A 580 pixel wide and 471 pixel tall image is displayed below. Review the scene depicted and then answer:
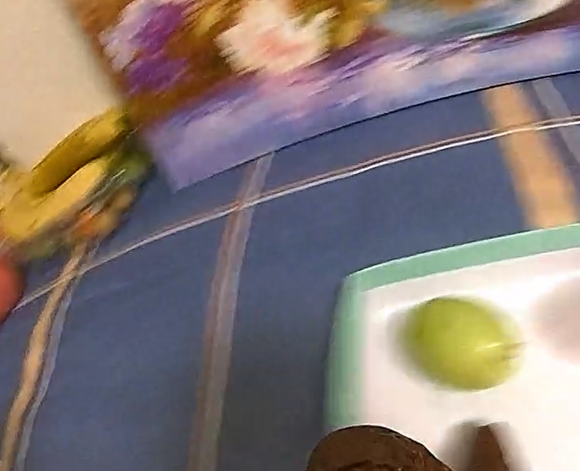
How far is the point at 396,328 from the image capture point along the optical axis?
0.797ft

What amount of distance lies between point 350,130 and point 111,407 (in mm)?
277

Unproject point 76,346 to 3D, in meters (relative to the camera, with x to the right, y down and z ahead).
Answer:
(-0.181, 0.080, 0.385)

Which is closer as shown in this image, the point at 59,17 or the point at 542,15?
the point at 542,15

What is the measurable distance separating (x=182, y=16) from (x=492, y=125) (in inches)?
10.15

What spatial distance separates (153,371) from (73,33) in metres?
0.368

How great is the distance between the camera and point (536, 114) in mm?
318

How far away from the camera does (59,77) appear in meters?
0.492

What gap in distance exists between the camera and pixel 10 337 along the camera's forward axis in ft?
1.560

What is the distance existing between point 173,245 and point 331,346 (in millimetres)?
195

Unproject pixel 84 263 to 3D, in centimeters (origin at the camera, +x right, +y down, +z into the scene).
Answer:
(-20.7, 1.8, 47.7)

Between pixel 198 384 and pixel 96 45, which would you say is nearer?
pixel 198 384

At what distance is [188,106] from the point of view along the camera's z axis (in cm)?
42.7

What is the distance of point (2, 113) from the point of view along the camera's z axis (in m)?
0.515

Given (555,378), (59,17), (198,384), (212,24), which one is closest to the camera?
(555,378)

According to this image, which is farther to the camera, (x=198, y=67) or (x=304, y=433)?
(x=198, y=67)

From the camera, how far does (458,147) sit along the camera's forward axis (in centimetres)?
32.3

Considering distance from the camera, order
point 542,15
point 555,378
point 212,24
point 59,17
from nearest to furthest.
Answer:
point 555,378, point 542,15, point 212,24, point 59,17

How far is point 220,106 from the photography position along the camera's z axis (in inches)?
16.63

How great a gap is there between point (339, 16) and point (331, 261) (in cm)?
20.0

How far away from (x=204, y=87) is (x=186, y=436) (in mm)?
284

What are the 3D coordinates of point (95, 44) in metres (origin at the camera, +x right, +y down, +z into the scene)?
(-0.177, -0.180, 0.407)

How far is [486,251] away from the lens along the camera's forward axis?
0.224 metres
